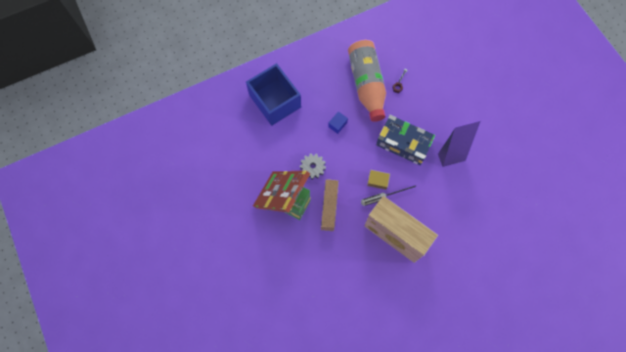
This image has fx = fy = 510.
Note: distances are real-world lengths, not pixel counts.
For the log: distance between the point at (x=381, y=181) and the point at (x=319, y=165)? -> 123 millimeters.
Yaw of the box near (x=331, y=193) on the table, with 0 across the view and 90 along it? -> 84°.
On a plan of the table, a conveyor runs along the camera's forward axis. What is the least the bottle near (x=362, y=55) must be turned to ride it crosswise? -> 80°.
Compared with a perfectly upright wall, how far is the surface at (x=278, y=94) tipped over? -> 90°.
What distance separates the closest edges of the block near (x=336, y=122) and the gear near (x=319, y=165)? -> 61 millimeters.
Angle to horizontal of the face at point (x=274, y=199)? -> 55°.
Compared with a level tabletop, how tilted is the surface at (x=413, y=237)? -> 0°.
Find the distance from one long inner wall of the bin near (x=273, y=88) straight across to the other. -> 63 millimeters.
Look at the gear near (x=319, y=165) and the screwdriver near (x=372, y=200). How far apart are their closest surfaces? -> 88 millimeters.
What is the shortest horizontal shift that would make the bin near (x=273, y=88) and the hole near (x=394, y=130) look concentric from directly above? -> 246 millimeters.
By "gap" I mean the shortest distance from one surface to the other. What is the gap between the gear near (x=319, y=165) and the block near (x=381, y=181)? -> 84 millimeters.
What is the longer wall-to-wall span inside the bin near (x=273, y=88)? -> 75 millimeters.
